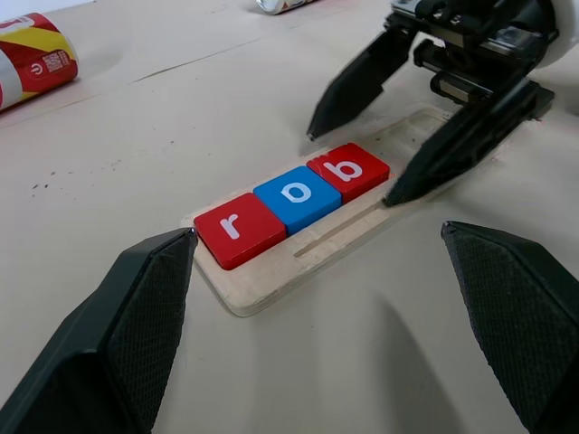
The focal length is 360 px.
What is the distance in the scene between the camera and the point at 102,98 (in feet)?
0.91

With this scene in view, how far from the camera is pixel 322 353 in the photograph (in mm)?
118

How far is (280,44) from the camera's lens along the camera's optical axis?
32.6cm

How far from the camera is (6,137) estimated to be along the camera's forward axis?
0.788 ft

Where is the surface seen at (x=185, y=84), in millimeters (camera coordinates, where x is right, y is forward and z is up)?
(-82, 281, 105)

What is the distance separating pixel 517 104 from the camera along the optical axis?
0.486 feet

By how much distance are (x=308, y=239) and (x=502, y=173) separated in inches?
4.22

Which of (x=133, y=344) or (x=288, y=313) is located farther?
(x=288, y=313)

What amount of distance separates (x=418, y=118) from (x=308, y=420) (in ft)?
0.59

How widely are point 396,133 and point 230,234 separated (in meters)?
0.12

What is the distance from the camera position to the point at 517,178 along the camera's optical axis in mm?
174

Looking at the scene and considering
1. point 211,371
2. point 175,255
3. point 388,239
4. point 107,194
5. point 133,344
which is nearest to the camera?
point 133,344

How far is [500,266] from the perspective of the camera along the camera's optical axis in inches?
2.98

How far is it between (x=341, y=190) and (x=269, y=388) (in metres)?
0.09

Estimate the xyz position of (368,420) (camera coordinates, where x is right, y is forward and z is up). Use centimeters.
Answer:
(2.3, 10.2, -5.9)

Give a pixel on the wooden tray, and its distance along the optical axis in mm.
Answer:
[270,276], 139 mm

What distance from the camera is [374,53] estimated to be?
19.0 cm

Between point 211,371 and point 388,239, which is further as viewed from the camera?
point 388,239
